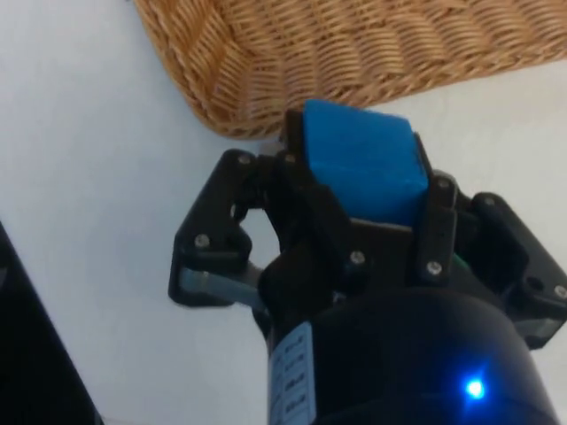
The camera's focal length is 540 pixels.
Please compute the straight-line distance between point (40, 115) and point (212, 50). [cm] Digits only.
16.6
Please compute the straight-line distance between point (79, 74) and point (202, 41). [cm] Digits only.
11.8
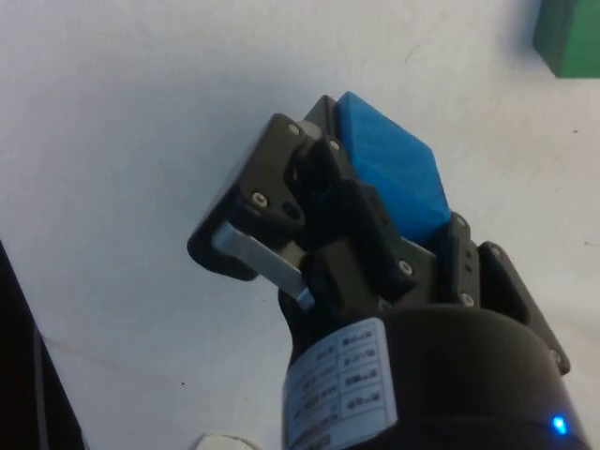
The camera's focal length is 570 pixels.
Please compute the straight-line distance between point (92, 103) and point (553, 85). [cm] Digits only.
30.0
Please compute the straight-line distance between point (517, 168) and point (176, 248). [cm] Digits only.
26.6
